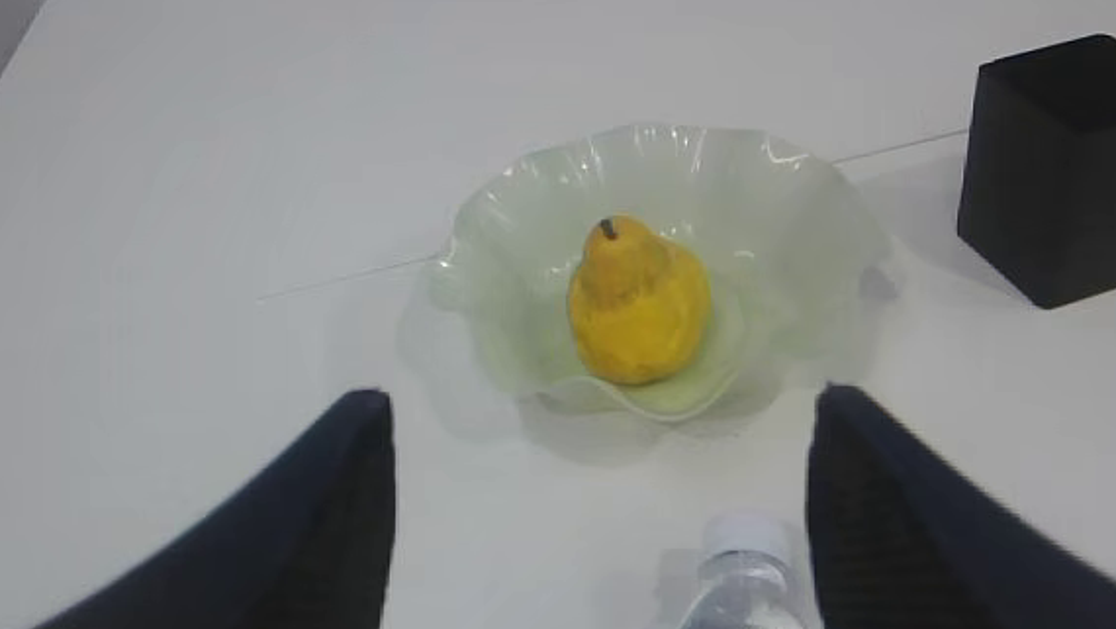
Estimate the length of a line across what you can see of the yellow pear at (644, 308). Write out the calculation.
Actual span ≈ 6.8 cm
Endpoints: (571, 280), (706, 333)
Apparent span = √((706 − 571)² + (333 − 280)²) = 145 px
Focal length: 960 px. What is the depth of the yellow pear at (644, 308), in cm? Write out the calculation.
Depth = focal length × actual span ÷ apparent span = 960 × 6.8 ÷ 145 = 45.0 cm
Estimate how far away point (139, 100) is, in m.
0.783
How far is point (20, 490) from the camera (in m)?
0.460
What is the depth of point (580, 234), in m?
0.539
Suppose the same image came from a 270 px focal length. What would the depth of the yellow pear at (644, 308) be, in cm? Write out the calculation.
Depth = focal length × actual span ÷ apparent span = 270 × 6.8 ÷ 145 = 12.7 cm
